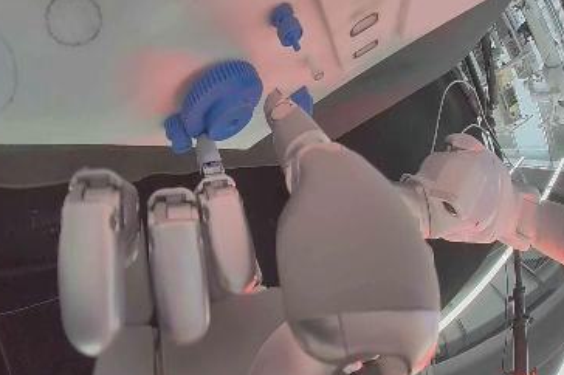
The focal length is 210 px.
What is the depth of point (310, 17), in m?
0.12
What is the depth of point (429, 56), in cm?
27.1
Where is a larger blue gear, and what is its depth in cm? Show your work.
Position in the image: (220, 103)
Edges: (192, 86), (252, 116)
Apparent size = √((252 - 192)² + (116 - 86)²) = 67 px
Physical size ≈ 4.5 cm
Distance = focal length · physical size / apparent size = 210 · 4.5 / 67 = 14.1 cm
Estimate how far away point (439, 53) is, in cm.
27.3
